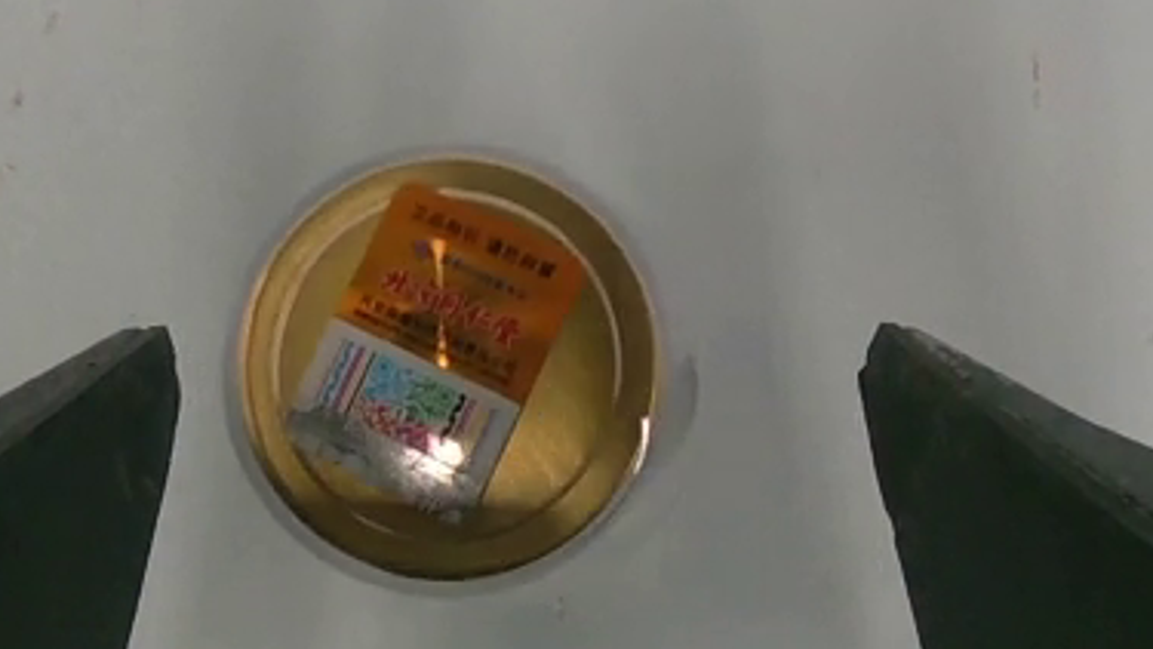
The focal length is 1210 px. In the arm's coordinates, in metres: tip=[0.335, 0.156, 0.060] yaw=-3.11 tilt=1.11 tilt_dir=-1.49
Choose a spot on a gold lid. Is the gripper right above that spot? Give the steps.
Gold lid: at (558, 429)
Where the gripper would land: (542, 383)
Error right in the picture ≈ 0.002 m
Error up in the picture ≈ -0.007 m
Picture right, in the arm's axes = (cos(yaw), sin(yaw)) = (cos(-3.11), sin(-3.11)) = (-1.000, -0.032)
Picture up, in the arm's axes = (-sin(yaw), cos(yaw)) = (0.032, -1.000)
Move = error right × picture right + error up × picture up = 0.002 × (-1.000, -0.032) + (-0.007) × (0.032, -1.000) = (-0.002, 0.007) m
New position = tip + move = (0.335, 0.156) + (-0.002, 0.007) = (0.333, 0.163) m
Distance to move = √((-0.002)² + 0.007²) = 0.007 m
Lined up (within 0.02 m)? 0.007 < 0.02, so yes
